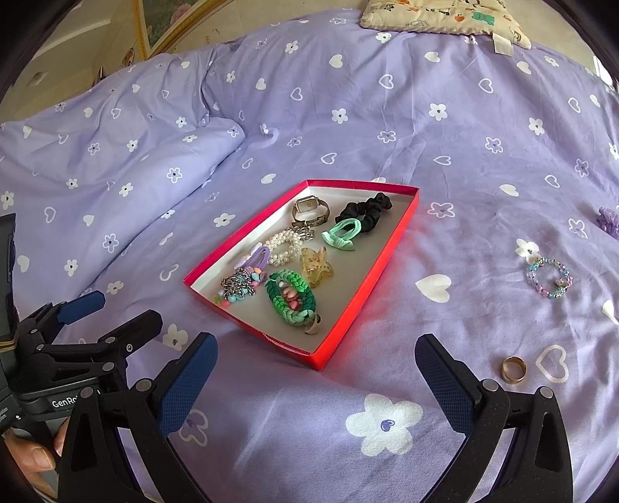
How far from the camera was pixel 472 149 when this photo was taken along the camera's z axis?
36.8cm

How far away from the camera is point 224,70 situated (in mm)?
550

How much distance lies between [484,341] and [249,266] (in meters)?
0.263

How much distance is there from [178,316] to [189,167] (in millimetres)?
476

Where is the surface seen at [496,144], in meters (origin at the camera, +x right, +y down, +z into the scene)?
(0.382, -0.255, 0.344)

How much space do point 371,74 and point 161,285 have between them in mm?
607

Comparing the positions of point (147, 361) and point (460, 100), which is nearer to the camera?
point (147, 361)

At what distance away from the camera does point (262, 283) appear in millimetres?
278

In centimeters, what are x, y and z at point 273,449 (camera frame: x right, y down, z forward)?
(-2.4, 11.0, 11.1)

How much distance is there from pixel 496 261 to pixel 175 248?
19.55 inches

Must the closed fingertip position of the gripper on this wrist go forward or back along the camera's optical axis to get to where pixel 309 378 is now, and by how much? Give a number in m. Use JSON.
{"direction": "forward", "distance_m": 0.022}

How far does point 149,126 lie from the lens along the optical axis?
0.549 m

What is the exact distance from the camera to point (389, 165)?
1.378 feet

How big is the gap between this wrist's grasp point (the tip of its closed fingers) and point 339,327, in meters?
0.055

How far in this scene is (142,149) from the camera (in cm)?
55.5

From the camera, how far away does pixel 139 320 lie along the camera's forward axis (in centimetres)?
12.2

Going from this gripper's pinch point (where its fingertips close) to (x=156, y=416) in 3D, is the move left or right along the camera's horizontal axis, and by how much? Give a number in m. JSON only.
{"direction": "left", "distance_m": 0.052}

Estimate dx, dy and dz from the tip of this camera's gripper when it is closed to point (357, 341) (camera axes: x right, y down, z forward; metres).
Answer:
(0.034, 0.024, 0.055)

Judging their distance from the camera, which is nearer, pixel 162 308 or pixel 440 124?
pixel 162 308

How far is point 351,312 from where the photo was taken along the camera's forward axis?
7.57 inches

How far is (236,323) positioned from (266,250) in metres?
0.102

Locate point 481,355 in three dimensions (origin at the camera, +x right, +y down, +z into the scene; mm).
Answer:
(128, 68, 141)

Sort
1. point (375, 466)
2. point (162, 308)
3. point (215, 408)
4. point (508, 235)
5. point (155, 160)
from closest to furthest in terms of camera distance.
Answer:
point (375, 466) < point (215, 408) < point (508, 235) < point (162, 308) < point (155, 160)

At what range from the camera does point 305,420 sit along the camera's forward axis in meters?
0.122

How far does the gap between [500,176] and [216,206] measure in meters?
0.576

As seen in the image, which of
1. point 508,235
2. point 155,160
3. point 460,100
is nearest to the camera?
point 508,235

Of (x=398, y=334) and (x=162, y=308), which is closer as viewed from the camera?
(x=398, y=334)
